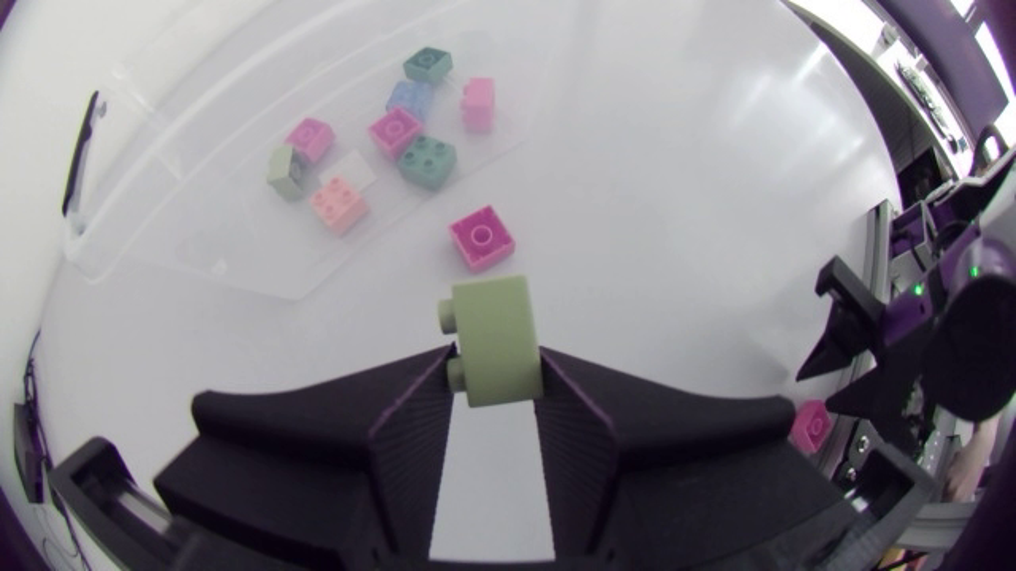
Looking at the picture, what's the actual width of the light green brick at 492,340? Answer in a sentence.
Answer:
I'd estimate 2.0 cm.
I'd like the real length of the light green brick at 492,340, please. Answer in a sentence.
Answer:
My estimate is 3.2 cm.
i need the depth for the light green brick at 492,340
Tell me briefly.
Answer:
Somewhere near 9.0 cm.
